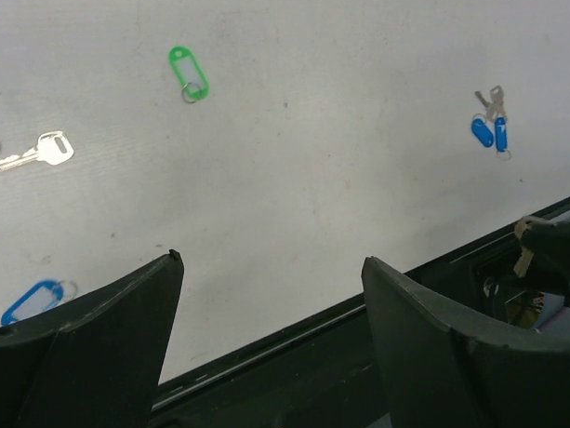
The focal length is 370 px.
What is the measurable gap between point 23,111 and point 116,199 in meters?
0.09

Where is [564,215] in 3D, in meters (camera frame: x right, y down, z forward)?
(0.449, 0.002, 0.583)

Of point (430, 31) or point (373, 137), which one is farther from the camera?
point (430, 31)

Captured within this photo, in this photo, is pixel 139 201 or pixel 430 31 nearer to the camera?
pixel 139 201

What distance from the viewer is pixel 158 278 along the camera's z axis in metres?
0.12

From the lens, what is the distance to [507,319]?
0.53 metres

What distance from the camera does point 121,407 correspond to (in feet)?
0.31

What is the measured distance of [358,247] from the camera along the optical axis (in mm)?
415

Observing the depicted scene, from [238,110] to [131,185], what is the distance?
0.12 meters

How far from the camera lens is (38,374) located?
64 mm

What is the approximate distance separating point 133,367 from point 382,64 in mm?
416

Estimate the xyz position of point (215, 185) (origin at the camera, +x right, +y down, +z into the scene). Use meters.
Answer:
(-0.065, -0.026, 0.343)

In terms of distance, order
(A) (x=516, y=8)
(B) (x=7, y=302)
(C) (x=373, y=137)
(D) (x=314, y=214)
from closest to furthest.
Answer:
1. (B) (x=7, y=302)
2. (D) (x=314, y=214)
3. (C) (x=373, y=137)
4. (A) (x=516, y=8)

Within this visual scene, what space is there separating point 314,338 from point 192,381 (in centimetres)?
13.2

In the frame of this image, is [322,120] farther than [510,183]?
No

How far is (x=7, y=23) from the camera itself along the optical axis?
27.5 centimetres

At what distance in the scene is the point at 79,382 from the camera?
0.08 meters

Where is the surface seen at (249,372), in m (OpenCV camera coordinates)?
(-0.035, 0.158, 0.361)

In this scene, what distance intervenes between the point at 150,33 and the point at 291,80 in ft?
0.45

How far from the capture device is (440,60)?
46.1 centimetres

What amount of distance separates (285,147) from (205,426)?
0.928 ft

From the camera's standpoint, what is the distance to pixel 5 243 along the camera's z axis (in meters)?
0.28

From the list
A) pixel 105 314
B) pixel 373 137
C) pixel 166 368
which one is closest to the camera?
pixel 105 314
